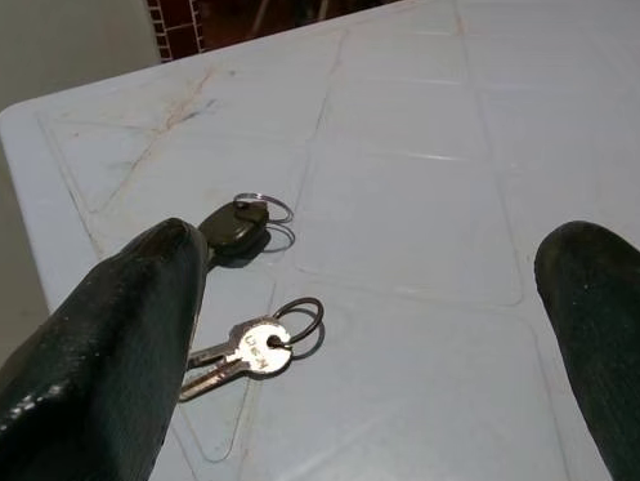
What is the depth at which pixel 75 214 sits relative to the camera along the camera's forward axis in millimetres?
296

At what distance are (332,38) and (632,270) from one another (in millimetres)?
462

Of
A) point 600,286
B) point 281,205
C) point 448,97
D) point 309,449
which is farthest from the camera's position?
point 448,97

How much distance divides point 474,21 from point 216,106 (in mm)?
287

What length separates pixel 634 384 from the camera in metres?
0.073

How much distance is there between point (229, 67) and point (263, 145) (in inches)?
5.75

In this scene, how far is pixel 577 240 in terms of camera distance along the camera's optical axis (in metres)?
0.091

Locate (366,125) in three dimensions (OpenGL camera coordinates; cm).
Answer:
(3.1, 7.9, -35.4)

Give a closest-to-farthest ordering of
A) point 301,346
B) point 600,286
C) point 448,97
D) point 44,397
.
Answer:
point 44,397
point 600,286
point 301,346
point 448,97

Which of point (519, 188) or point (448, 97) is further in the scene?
point (448, 97)

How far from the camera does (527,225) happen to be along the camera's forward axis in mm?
265

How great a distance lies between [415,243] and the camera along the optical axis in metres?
0.259

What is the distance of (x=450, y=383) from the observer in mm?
199

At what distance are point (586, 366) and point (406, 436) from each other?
11.1 cm

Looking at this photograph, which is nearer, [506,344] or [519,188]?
[506,344]

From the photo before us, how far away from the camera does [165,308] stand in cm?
8.0

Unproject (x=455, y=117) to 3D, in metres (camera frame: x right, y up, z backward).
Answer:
(0.093, 0.085, -0.357)

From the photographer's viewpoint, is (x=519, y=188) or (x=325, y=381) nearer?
(x=325, y=381)

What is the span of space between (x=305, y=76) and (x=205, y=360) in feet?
0.934

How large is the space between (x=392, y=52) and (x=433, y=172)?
195 millimetres

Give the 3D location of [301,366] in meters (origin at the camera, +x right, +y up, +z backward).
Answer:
(-0.007, -0.049, -0.208)

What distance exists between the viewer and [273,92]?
15.95 inches

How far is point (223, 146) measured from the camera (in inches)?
13.54
